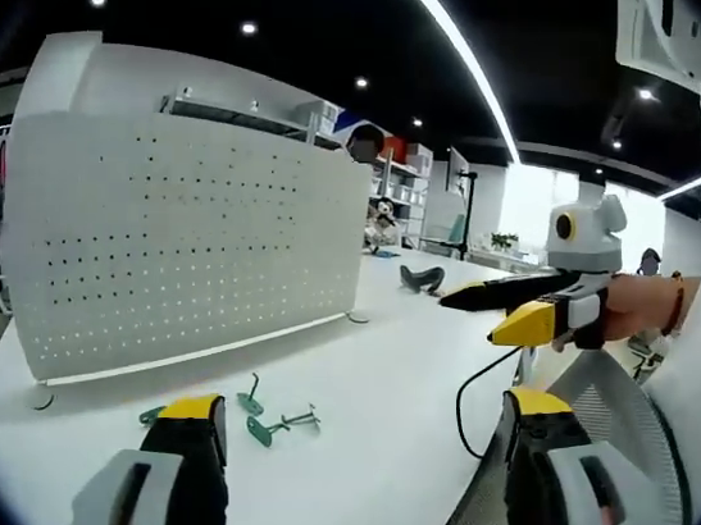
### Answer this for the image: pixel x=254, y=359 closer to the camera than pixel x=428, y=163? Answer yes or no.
Yes

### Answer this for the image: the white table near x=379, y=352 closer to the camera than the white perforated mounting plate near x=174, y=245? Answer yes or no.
No

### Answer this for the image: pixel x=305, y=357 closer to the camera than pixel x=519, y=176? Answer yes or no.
Yes

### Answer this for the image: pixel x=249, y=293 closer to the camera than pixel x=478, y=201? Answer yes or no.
Yes

